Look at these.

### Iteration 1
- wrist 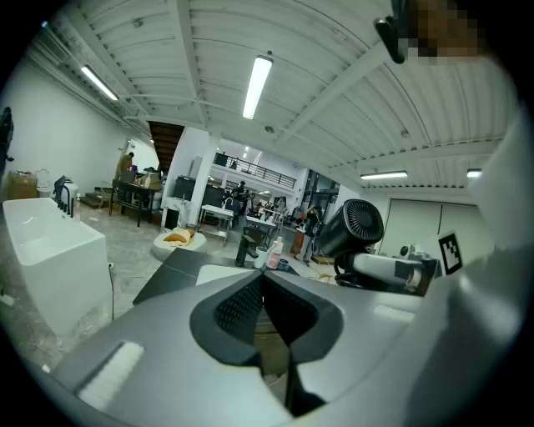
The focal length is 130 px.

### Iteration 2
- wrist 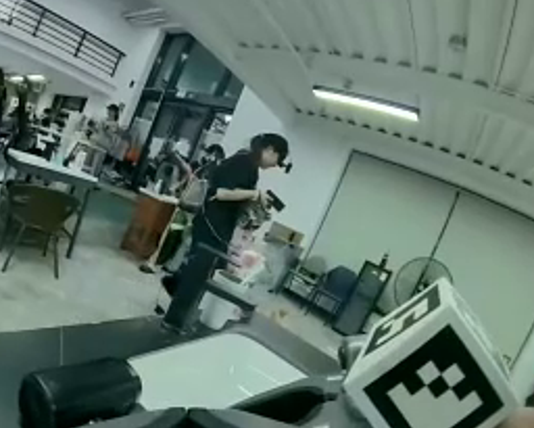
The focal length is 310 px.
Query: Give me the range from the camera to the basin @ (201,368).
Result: approx. 51 cm
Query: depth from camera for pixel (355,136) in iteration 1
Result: approx. 188 cm
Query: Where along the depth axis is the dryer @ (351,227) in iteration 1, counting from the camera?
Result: approx. 16 cm
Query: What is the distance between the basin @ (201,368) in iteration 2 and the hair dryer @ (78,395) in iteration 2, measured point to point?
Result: approx. 31 cm
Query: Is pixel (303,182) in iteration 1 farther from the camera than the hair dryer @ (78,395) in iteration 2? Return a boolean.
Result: true
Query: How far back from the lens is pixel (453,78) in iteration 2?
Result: approx. 274 cm
